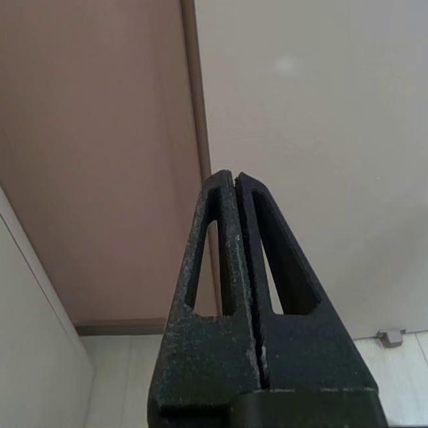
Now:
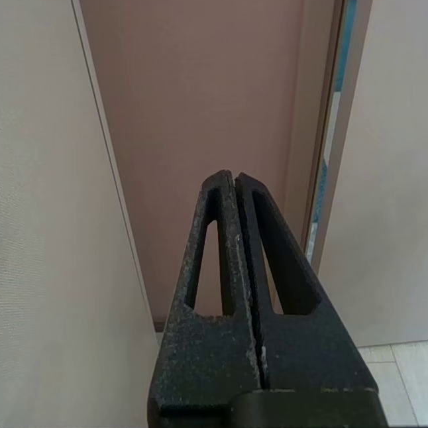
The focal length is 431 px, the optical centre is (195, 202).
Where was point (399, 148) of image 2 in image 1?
[269, 147]
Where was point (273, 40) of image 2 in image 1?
[135, 44]
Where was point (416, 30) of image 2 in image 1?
[252, 29]
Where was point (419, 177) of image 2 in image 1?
[298, 175]
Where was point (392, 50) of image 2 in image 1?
[233, 50]
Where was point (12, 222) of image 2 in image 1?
out of view
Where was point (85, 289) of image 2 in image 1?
out of view
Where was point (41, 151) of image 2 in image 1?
out of view
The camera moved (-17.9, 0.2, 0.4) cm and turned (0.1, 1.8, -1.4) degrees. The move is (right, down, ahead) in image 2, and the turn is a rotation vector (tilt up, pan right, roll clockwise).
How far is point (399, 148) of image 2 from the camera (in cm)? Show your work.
In image 1: (269, 147)
Lens distortion: small
Corrected for the turn = (269, 147) rotated by (-0.1, -1.8, 1.4) degrees = (256, 150)
Parallax in x = 256 − 399 = -143 px
Pixels from centre = 256 − 195 = 61 px
Depth = (focal length × move right − pixels from centre × move ahead) / parallax = (431 × (-17.9) − 61 × 0.4) / (-143) = (-7714.9 − 24.4) / (-143) = -7739.3 / (-143) = 54.1 cm
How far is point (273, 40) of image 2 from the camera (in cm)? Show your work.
In image 1: (135, 44)
Lens distortion: small
Corrected for the turn = (135, 44) rotated by (-0.1, -1.8, 1.4) degrees = (125, 43)
Parallax in x = 125 − 273 = -148 px
Pixels from centre = 125 − 195 = -70 px
Depth = (focal length × move right − pixels from centre × move ahead) / parallax = (431 × (-17.9) − (-70) × 0.4) / (-148) = (-7714.9 − (-28)) / (-148) = -7686.9 / (-148) = 51.9 cm
